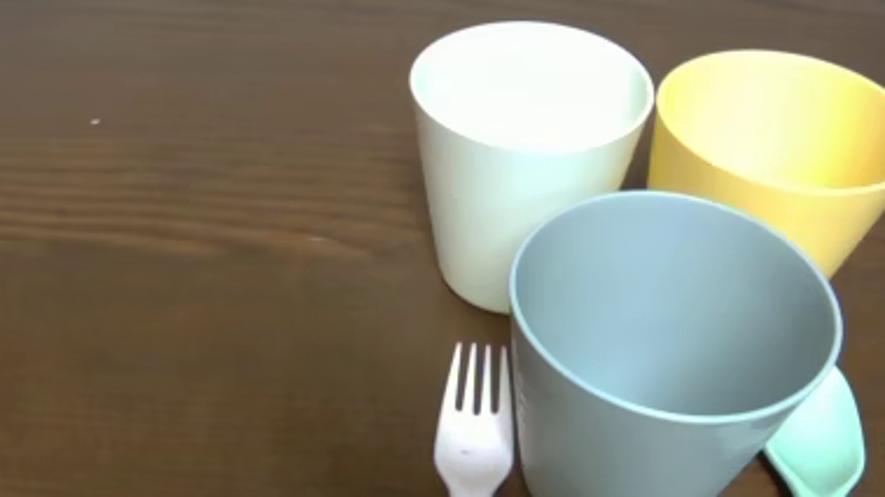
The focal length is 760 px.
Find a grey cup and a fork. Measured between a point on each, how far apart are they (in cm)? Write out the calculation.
Grey cup: pixel (676, 306), depth ~ 21.9 cm
Fork: pixel (472, 439), depth ~ 24.9 cm
Gap across the image ~ 7.0 cm
Depth gap = 24.9 - 21.9 = 3.0 cm
Straight-line distance = sqrt(gap across the image**2 + depth gap**2) = sqrt(7.0**2 + 3.0**2) = 7.6 cm
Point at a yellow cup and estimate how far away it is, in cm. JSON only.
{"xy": [790, 141], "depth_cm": 25.8}
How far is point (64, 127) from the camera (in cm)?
37.4
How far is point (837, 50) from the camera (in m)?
0.413
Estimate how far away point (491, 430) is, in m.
0.252
